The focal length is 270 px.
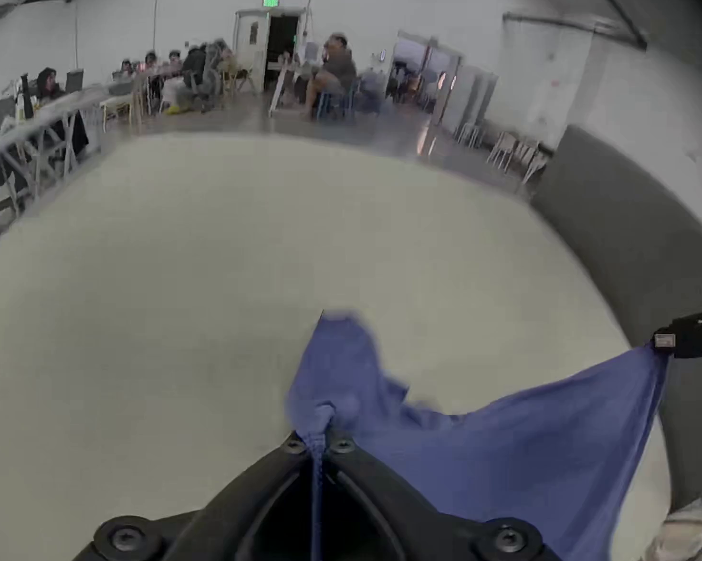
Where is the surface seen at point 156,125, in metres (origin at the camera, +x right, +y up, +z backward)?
(-2.461, 2.182, -2.623)

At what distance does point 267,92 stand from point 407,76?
3511 millimetres

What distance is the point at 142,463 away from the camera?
0.183 metres

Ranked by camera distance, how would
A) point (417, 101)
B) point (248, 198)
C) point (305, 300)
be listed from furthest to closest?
1. point (417, 101)
2. point (248, 198)
3. point (305, 300)

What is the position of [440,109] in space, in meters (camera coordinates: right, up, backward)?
(2.456, 4.531, -6.142)

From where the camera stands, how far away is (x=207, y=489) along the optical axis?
0.193 metres

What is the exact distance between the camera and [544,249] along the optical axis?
2.955 ft

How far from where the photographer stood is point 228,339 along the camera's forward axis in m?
0.326

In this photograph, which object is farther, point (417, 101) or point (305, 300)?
point (417, 101)

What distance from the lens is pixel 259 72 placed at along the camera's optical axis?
481.1 cm

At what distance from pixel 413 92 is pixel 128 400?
8.139 m

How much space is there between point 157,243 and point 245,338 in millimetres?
274

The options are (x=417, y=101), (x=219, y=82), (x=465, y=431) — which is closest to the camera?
(x=465, y=431)

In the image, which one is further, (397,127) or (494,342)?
(397,127)

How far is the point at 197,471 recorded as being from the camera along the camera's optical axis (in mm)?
202

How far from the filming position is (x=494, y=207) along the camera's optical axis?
1.037 m

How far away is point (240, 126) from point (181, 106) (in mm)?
1489

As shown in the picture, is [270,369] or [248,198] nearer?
[270,369]

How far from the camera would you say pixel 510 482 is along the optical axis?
170mm

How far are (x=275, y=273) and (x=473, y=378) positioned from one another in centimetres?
36.4

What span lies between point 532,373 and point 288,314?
46.1 centimetres

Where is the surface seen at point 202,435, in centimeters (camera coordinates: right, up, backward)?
(-15.8, -16.8, -23.1)

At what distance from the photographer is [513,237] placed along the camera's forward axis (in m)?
0.866
